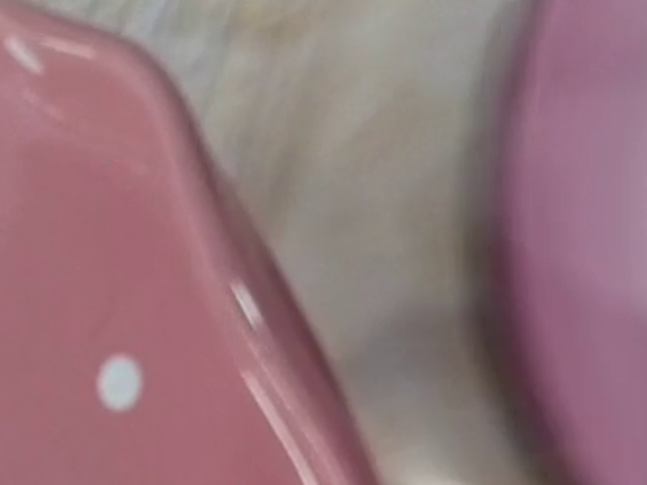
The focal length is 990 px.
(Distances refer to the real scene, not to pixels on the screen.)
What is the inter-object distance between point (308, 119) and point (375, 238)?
4.6 centimetres

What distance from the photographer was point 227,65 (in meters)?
0.331

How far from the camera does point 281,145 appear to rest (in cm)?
31.1

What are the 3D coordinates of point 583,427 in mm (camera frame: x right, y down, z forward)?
(51, 37, 190)

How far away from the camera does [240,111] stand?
0.325m

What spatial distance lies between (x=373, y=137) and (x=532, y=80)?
0.088 meters

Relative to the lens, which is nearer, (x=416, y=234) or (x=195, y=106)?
(x=416, y=234)

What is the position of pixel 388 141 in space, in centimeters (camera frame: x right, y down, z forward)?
(1.9, -2.9, 28.5)

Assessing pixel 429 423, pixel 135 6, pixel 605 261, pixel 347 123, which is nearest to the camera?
pixel 605 261

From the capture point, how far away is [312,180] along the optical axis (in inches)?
11.89

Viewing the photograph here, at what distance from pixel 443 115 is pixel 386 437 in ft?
0.299

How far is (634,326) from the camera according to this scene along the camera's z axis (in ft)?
0.669

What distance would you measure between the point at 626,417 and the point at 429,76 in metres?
0.123

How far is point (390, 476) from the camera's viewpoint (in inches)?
10.68

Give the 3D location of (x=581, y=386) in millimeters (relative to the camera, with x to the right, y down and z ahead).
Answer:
(52, 29, 195)

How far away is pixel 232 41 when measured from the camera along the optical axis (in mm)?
331

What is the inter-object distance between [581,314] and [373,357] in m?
0.089

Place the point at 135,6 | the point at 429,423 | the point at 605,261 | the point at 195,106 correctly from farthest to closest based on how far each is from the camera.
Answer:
the point at 135,6
the point at 195,106
the point at 429,423
the point at 605,261

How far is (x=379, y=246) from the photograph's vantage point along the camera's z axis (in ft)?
0.930

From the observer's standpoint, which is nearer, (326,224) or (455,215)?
(455,215)

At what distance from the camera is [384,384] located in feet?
0.908

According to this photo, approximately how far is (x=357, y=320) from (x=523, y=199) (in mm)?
91

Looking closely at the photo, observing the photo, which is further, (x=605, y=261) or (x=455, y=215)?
(x=455, y=215)
